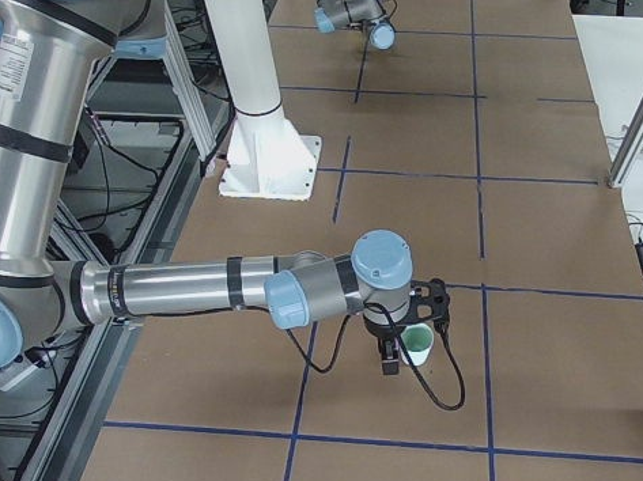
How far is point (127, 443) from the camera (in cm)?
101.2
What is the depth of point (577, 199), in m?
1.42
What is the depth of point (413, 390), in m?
1.08
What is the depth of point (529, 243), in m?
1.33
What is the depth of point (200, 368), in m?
1.11
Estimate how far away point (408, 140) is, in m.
1.56
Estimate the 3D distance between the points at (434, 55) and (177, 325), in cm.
135.1
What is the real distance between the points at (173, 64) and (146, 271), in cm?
72.2
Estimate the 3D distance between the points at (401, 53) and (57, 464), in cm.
195.1
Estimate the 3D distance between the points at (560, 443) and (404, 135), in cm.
103.1
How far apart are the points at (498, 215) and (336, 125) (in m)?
0.62
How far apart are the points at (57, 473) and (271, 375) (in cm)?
124.3
